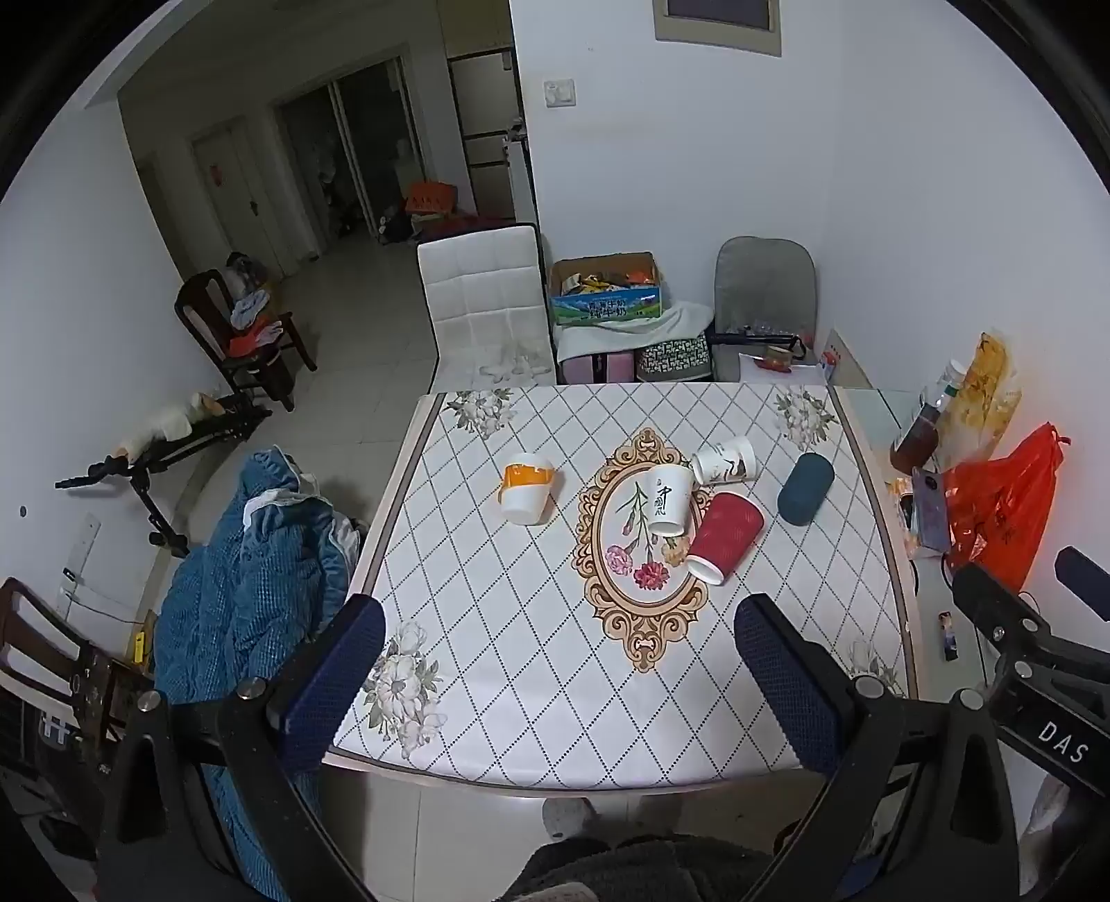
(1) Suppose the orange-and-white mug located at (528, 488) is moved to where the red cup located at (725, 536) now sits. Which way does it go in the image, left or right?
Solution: right
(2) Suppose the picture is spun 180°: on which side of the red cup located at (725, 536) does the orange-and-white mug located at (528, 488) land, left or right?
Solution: right
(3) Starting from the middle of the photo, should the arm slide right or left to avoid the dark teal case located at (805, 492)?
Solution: left
